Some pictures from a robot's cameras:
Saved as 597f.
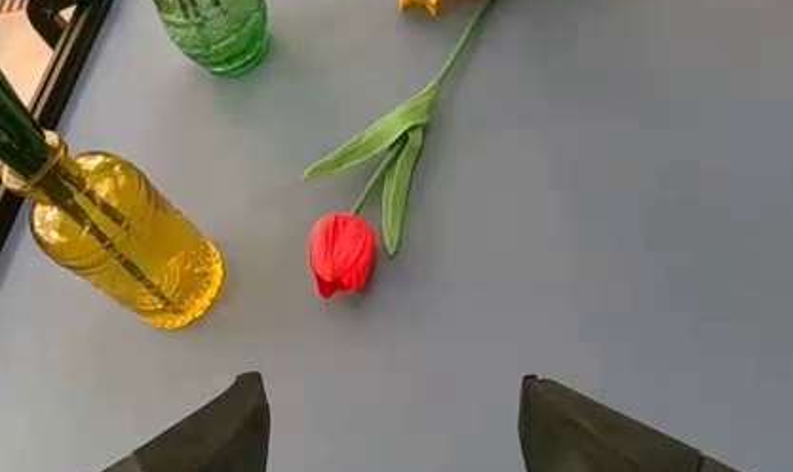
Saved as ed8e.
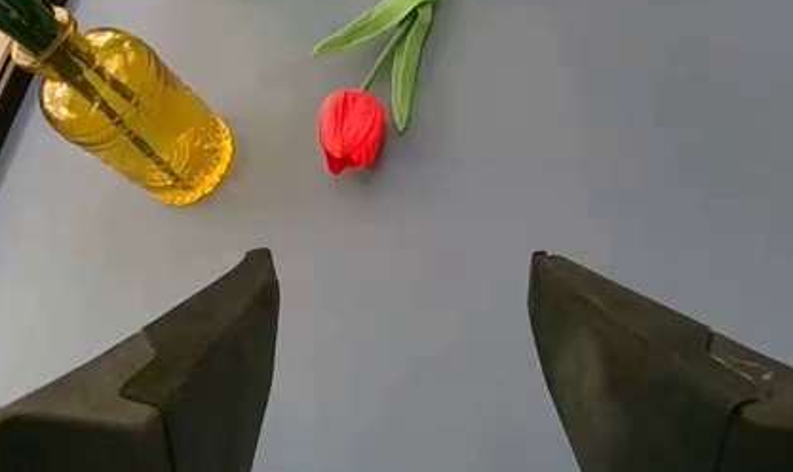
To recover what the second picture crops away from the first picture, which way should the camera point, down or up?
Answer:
Up
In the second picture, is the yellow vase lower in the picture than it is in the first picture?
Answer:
No
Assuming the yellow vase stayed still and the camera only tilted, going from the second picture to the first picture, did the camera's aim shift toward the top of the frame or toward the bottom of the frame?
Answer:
Toward the top of the frame
